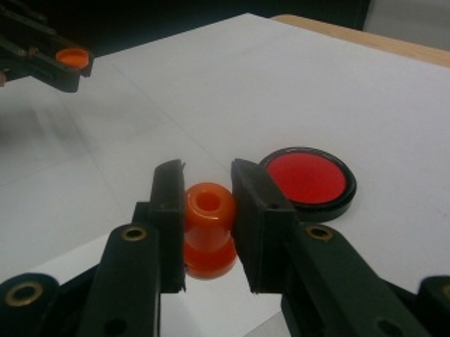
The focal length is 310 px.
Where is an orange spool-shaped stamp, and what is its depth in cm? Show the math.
Location: (208, 249)
Opposite edges: (210, 183), (210, 277)
Size in the image = 277 - 183 = 94 px
True size: about 3.0 cm
Depth = focal length * true size / size in the image = 310 * 3.0 / 94 = 9.9 cm
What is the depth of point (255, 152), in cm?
27.0
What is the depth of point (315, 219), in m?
0.202
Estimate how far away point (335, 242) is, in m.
0.067
